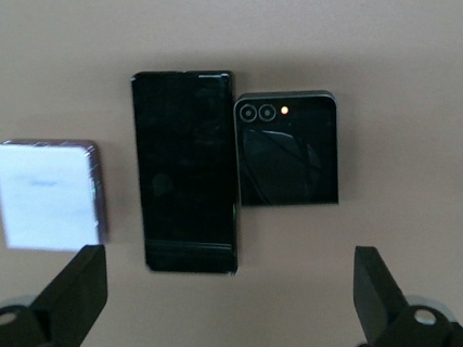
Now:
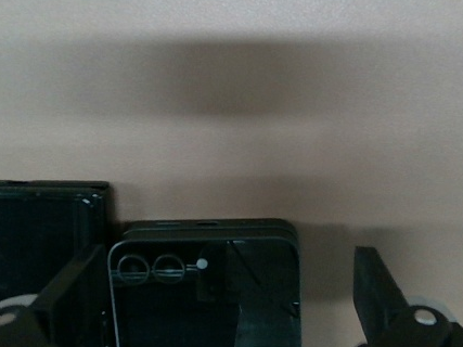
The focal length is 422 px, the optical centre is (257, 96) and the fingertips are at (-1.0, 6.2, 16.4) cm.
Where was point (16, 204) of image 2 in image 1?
[185, 78]
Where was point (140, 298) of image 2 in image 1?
[251, 131]
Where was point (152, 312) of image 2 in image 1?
[257, 139]
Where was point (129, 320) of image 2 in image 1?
[245, 143]
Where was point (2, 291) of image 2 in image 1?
[175, 130]
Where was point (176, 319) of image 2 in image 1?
[270, 142]
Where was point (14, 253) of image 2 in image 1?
[183, 107]
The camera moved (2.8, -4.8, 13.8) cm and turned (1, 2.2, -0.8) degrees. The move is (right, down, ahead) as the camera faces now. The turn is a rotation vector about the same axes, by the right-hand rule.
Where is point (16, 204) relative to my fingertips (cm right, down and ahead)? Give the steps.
Same point in image 1: (185, 78)
Lens distortion: small
Corrected for the turn = (185, 78) rotated by (-1, -2.2, 0.8) degrees = (168, 84)
Disparity in x = 168 - 16 = 152 px
Pixels from centre = 168 - 257 = -89 px
Depth = (focal length * move right - pixels from centre * move ahead) / disparity = (422 * 2.8 - (-89) * 13.8) / 152 = (1181.6 - (-1228.2)) / 152 = 2409.8 / 152 = 15.9 cm
Right of the camera = (x - centre x) * depth / focal length = (16 - 257) * 15.9 / 422 = -9.1 cm
Down from the camera = (y - centre y) * depth / focal length = (204 - 96) * 15.9 / 422 = 4.1 cm
Offset = (right, down, depth) - fingertips = (-9.1, 4.1, 15.9) - (-1.0, 6.2, 16.4) = (-8.1, -2.1, -0.5) cm
Is that point where the fingertips would close? no
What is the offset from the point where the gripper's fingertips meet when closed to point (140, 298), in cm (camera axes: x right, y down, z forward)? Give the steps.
Same point in image 1: (251, 131)
Lens distortion: small
Corrected for the turn = (251, 131) rotated by (-1, -2.2, 0.8) degrees = (234, 138)
Disparity in y = 138 - 298 = -160 px
Pixels from centre = 138 - 96 = 42 px
Depth = (focal length * move down - pixels from centre * move ahead) / disparity = (422 * (-4.8) - 42 * 13.8) / (-160) = (-2025.6 - 579.6) / (-160) = -2605.2 / (-160) = 16.3 cm
Right of the camera = (x - centre x) * depth / focal length = (140 - 257) * 16.3 / 422 = -4.5 cm
Down from the camera = (y - centre y) * depth / focal length = (298 - 96) * 16.3 / 422 = 7.8 cm
Offset = (right, down, depth) - fingertips = (-4.5, 7.8, 16.3) - (-1.0, 6.2, 16.4) = (-3.5, 1.6, -0.1) cm
Is that point where the fingertips would close? maybe
